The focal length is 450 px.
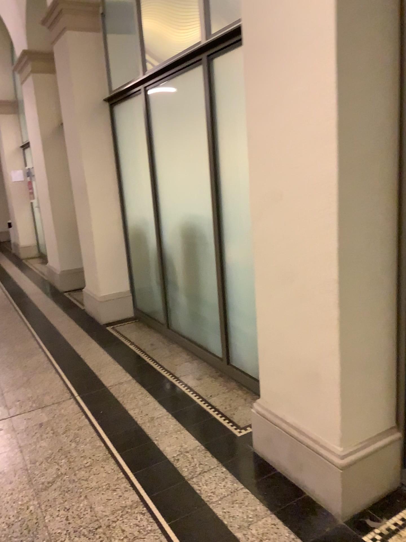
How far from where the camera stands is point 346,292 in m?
1.75

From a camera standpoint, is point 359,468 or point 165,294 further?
point 165,294

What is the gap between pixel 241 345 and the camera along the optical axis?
9.82 feet

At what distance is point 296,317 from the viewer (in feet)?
6.38

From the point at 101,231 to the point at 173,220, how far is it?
4.06ft

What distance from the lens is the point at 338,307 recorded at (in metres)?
1.73

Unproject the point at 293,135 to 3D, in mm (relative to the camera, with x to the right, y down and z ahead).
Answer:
(360, -507, 1763)

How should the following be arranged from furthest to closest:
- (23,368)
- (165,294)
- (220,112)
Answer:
(165,294), (23,368), (220,112)

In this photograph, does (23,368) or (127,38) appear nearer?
(23,368)

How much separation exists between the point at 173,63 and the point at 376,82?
1.81 m

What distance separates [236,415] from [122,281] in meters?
2.39

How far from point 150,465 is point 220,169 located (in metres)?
1.79

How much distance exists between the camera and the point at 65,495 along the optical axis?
2.12 metres

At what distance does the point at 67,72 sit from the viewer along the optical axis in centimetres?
419

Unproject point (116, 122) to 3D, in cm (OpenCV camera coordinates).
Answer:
(-84, -140, 443)

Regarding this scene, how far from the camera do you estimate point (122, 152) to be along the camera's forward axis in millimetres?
4430

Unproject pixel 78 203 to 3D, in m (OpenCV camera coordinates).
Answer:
(-1.23, -0.61, 4.46)

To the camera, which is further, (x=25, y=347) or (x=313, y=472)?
(x=25, y=347)

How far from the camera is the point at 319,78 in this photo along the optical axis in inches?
63.2

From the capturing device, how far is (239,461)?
2.27m

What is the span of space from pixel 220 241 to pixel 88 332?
1.99 metres

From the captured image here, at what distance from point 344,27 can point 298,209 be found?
0.66 metres

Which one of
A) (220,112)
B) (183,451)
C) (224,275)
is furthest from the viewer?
(224,275)
